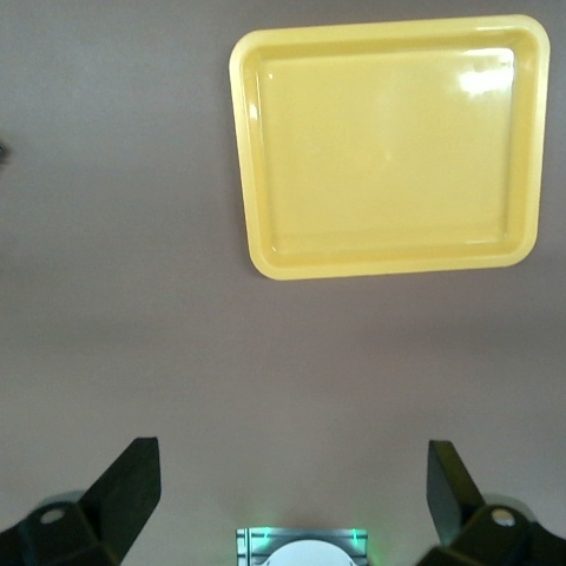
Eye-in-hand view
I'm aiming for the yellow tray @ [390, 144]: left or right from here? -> right
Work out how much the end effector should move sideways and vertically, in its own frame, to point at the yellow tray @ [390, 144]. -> 3.4 inches to the right and 7.0 inches up
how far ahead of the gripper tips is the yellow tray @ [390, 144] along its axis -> 14.9 inches
